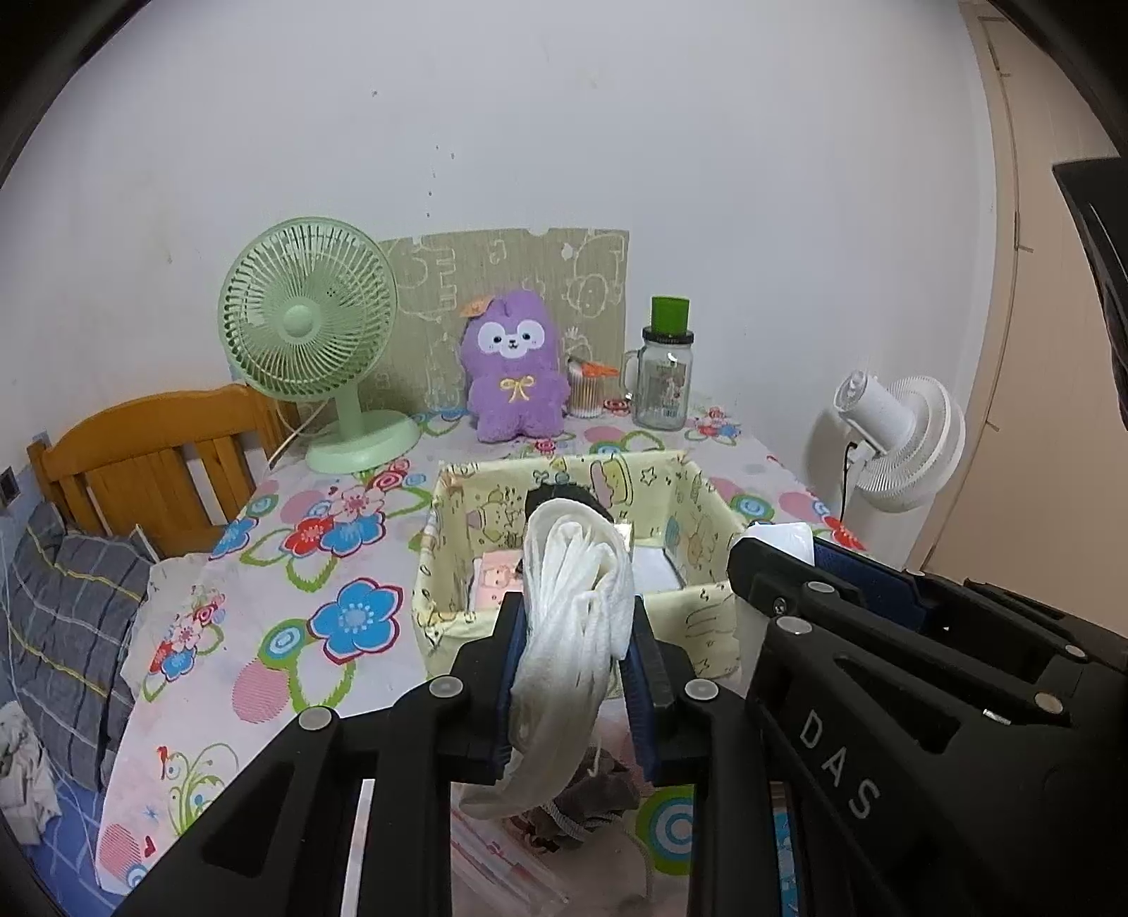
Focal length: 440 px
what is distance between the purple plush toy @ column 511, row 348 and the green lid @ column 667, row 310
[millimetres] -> About 213 mm, straight-line.
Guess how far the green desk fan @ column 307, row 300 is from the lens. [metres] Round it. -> That's 0.35 m.
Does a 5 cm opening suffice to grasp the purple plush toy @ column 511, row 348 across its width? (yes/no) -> No.
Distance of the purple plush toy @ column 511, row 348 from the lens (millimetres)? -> The camera is 549 mm from the purple plush toy @ column 511, row 348.
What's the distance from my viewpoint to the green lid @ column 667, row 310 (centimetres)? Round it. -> Roughly 52 cm from the viewpoint.
